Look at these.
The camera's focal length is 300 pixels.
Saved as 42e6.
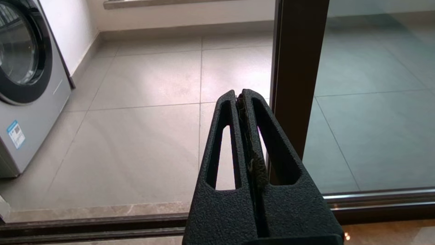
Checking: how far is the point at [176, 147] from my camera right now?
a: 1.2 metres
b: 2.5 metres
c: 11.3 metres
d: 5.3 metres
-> a
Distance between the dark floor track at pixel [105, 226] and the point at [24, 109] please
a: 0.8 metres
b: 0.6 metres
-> b
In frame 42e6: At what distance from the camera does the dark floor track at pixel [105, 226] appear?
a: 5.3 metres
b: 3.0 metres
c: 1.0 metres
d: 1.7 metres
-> c
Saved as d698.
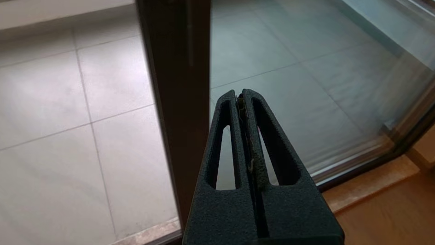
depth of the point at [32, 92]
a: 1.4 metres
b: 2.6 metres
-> a
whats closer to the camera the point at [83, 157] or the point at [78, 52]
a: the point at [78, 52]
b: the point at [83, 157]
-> b
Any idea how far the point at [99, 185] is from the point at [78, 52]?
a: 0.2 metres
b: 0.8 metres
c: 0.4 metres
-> b
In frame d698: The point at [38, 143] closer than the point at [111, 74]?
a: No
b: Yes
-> b
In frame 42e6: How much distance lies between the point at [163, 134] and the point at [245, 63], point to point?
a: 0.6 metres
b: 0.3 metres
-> a
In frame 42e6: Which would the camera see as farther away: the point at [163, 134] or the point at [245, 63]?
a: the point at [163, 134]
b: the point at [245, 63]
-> b
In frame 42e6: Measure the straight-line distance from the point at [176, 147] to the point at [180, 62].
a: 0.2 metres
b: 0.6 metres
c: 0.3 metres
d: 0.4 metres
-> b
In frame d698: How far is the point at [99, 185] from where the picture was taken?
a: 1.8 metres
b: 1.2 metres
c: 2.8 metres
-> b
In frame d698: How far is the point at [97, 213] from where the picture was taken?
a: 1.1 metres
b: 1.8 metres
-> a
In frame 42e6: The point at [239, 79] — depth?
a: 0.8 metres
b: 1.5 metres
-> b
